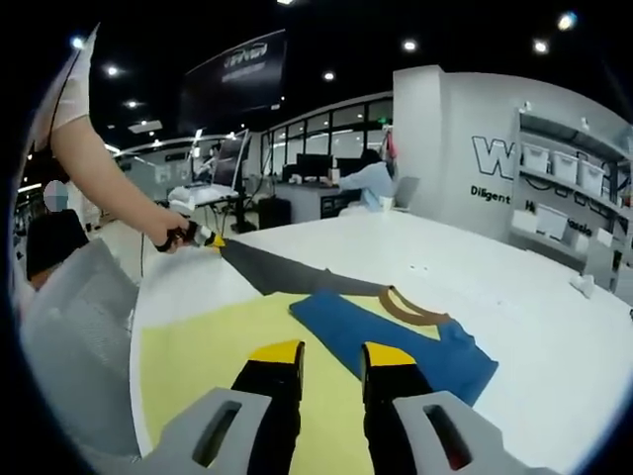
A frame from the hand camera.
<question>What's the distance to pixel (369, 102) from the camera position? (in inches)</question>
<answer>About 130.4 in.</answer>
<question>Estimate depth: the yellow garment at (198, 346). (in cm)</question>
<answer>About 22.5 cm.</answer>
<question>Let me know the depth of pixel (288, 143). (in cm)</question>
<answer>About 563.8 cm.</answer>
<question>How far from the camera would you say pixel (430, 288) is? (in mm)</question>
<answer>About 393 mm.</answer>
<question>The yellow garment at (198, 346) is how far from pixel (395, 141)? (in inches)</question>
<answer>About 115.9 in.</answer>
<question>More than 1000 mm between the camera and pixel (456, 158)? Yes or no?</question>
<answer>Yes.</answer>
